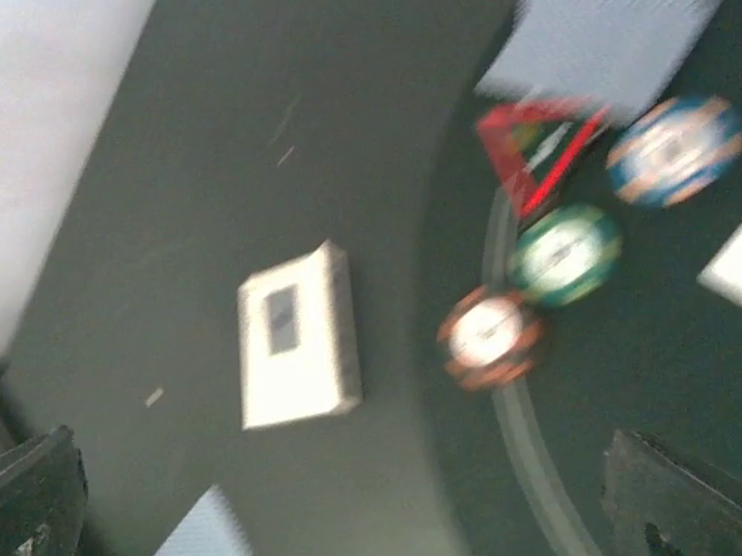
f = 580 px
Prompt: Locate the blue-orange chip and estimate the distance from the camera (centimetres).
Response: column 675, row 147, 23.4cm

Prompt: Find a red triangular marker. Give the pixel, then the depth in centimetres.
Response: column 540, row 147, 27.4cm

Prompt: Locate the red-brown chip with one point.
Response: column 492, row 333

Prompt: Point to a white flat pack.
Response: column 292, row 336

